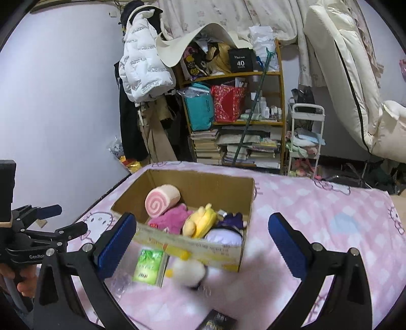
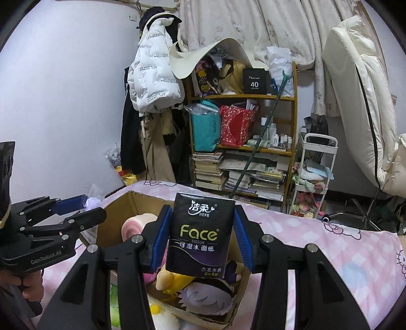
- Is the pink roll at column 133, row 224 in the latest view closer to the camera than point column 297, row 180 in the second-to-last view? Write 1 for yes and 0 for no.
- 1
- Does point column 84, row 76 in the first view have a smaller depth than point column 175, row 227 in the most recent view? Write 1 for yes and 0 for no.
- 0
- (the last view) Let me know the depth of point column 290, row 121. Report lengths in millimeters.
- About 936 millimeters.
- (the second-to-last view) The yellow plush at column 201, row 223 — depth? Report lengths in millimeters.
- About 249 millimeters.
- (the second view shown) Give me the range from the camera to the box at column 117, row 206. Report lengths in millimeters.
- About 252 millimeters.
